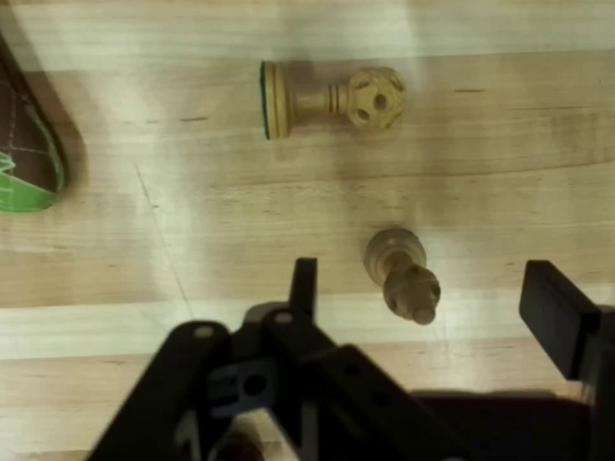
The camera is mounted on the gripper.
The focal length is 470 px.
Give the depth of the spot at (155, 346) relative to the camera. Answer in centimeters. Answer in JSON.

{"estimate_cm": 22.6}

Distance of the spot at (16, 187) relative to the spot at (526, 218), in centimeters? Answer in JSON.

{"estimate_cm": 21.5}

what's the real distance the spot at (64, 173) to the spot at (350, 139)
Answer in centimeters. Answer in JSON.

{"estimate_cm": 12.7}

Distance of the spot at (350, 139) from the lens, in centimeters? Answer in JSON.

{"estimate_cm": 20.5}

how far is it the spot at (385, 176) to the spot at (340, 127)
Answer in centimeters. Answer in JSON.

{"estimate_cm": 2.9}

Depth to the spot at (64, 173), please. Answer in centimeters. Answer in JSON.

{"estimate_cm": 21.5}

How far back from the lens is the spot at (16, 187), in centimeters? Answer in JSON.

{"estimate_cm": 19.3}

